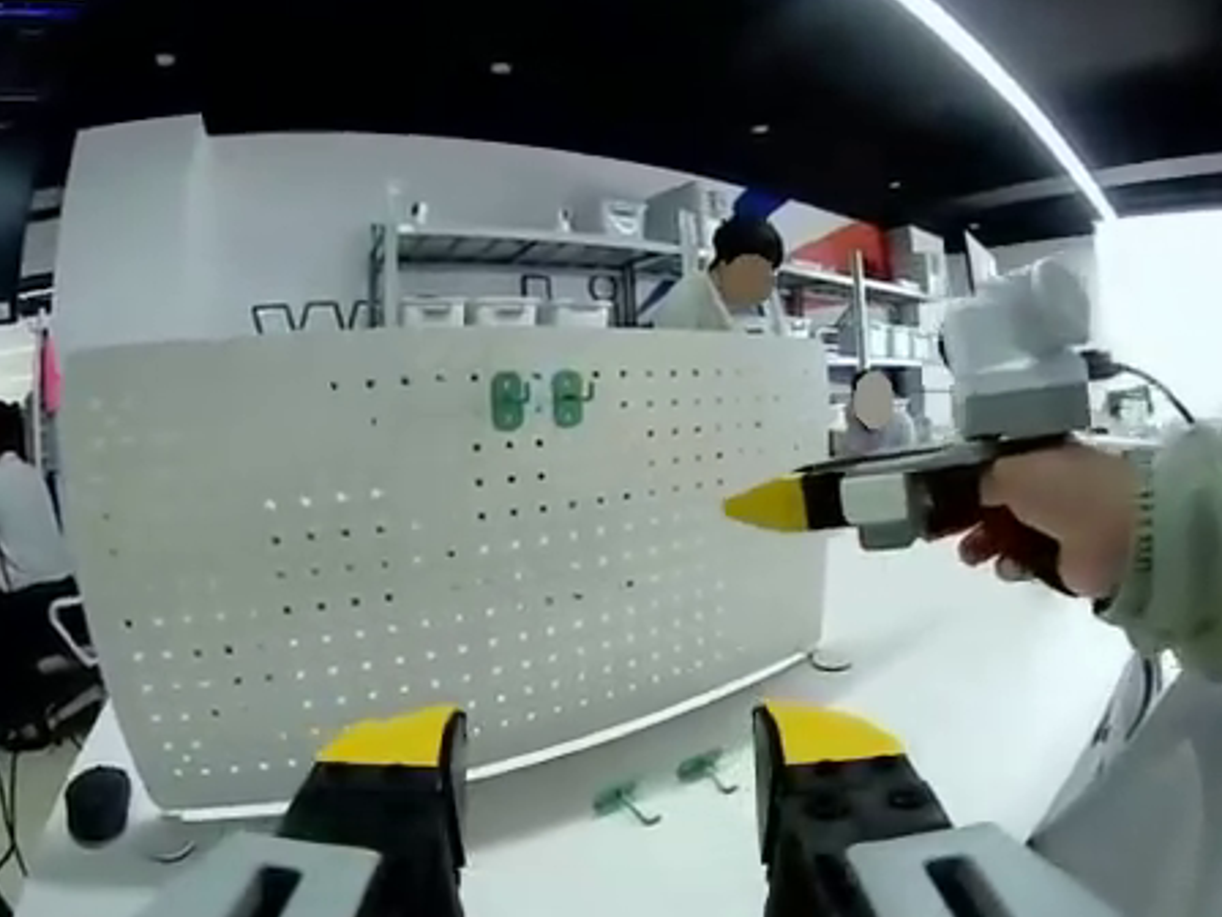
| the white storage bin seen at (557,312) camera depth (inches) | 103.3 |
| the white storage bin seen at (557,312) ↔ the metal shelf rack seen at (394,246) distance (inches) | 32.6 |
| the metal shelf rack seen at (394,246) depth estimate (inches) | 83.0 |
